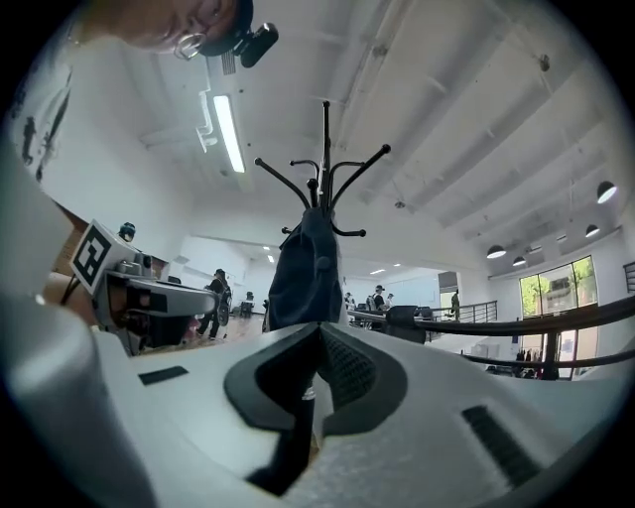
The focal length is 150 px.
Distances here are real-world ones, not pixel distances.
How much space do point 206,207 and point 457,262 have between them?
7349 millimetres

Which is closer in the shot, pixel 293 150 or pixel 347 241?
pixel 293 150

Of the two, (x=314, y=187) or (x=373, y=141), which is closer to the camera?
(x=314, y=187)

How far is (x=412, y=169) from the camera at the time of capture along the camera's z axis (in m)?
2.492

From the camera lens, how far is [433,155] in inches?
82.27

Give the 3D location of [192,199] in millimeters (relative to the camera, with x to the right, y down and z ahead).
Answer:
(-2927, -1183, 2783)

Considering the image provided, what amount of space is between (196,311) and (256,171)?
129.48 inches

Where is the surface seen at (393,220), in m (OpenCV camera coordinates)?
(2.000, -0.805, 3.740)

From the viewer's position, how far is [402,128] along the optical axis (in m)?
1.786

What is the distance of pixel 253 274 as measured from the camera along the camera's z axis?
218.64 inches

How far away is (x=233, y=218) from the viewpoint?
3040 millimetres

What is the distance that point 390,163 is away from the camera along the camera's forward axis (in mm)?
2472

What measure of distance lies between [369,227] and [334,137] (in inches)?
89.20

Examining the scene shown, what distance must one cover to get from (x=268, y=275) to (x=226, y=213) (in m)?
3.177

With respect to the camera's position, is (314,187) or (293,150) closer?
(314,187)

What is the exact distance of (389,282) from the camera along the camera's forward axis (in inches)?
189.76

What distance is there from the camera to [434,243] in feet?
12.559

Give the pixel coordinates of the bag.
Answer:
(305, 268)
